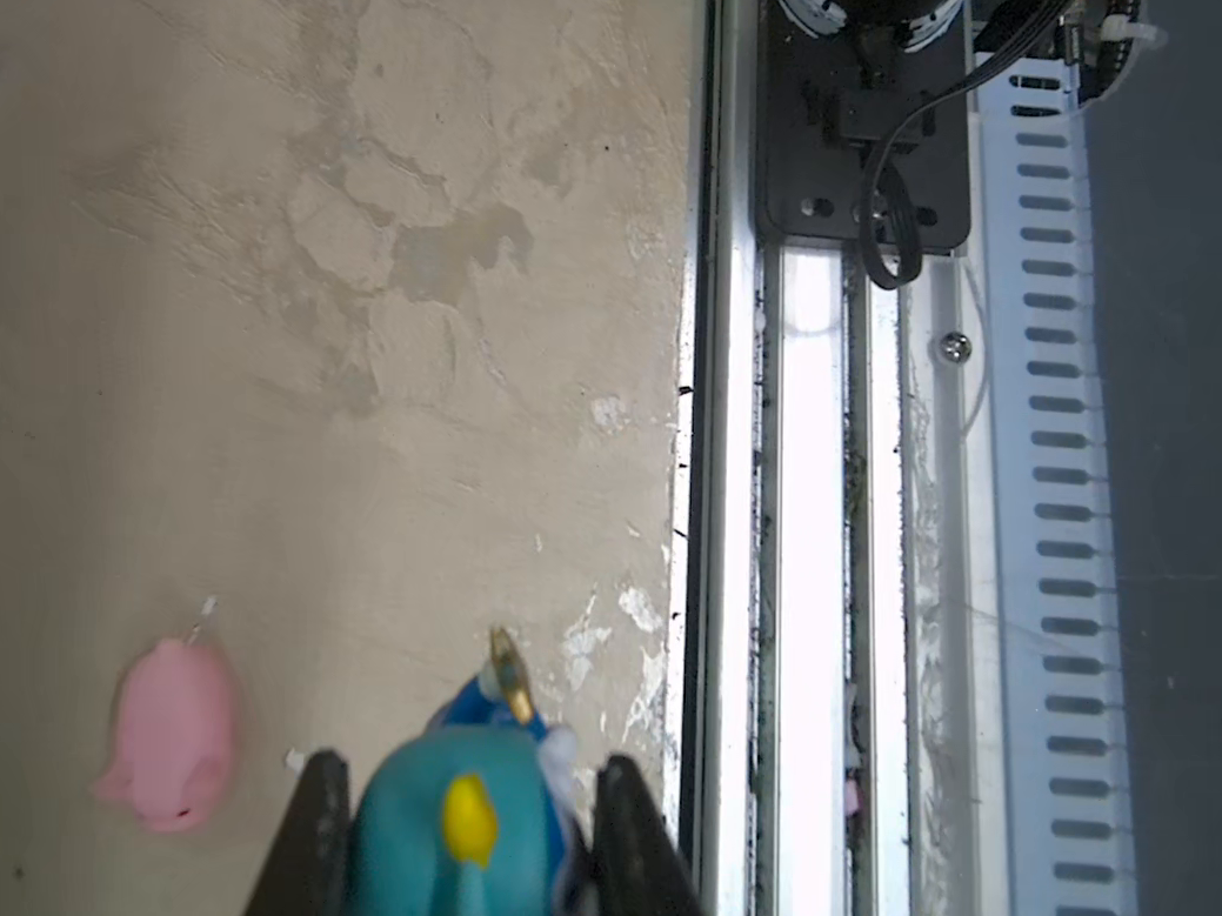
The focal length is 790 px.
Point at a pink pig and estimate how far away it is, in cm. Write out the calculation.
Pixel: (167, 774)
Opposite edges: (115, 719), (233, 753)
Size in the image = sqrt((233 - 115)^2 + (753 - 719)^2) = 123 px
Actual size ≈ 3.2 cm
Distance from the camera = focal length * actual size / size in the image = 790 * 3.2 / 123 = 20.6 cm
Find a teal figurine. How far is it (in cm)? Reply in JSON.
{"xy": [466, 911], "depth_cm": 7.1}
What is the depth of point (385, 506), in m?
0.25
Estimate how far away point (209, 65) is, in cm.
27.4
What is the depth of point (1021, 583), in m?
0.25
